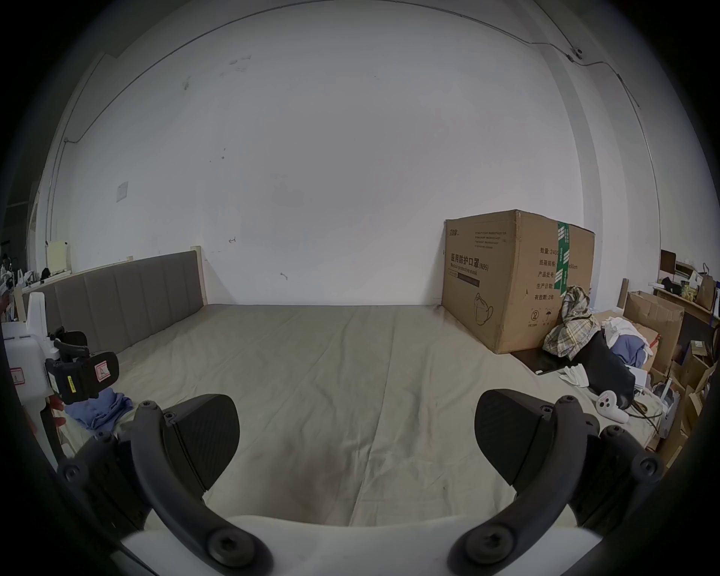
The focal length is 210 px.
Prompt: Estimate the distance from the camera to the surface at (x=267, y=138). Reply in plain English.
Response: 97.9 cm.

Prompt: Is the surface at (x=231, y=141) at less than 200 cm from the camera? Write 1 for yes and 0 for no.
Response: 1

Prompt: Can you estimate how far the surface at (x=267, y=138) is from the surface at (x=231, y=141)? Reply in plain English.
Response: About 26.2 cm.

